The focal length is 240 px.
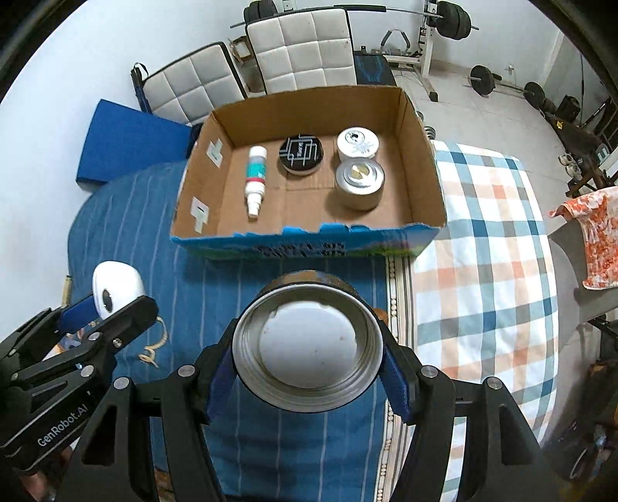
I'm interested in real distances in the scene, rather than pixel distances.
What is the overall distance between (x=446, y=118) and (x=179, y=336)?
1.861m

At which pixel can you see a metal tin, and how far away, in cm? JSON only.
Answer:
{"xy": [307, 344], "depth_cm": 9.4}

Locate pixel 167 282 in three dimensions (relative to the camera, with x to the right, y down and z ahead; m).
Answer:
(-0.255, 0.036, 0.380)

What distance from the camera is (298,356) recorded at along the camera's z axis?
0.307ft

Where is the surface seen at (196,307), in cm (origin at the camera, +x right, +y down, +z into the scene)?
(-18.3, 7.5, 35.9)

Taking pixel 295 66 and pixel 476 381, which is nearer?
pixel 476 381

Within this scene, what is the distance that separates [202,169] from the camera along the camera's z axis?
341 mm

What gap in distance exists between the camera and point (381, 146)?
378 millimetres

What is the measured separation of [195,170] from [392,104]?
339 millimetres

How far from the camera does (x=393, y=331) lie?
0.994ft

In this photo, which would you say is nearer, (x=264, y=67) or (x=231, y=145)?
(x=231, y=145)

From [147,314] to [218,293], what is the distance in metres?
0.250

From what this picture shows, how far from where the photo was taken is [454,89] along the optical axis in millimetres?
1301

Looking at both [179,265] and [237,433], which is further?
[179,265]

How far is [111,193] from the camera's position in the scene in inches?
17.50

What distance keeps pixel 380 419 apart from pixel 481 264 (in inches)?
10.83

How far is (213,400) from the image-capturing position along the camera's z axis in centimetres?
6.7

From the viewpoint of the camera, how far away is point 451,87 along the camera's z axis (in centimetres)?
130.7
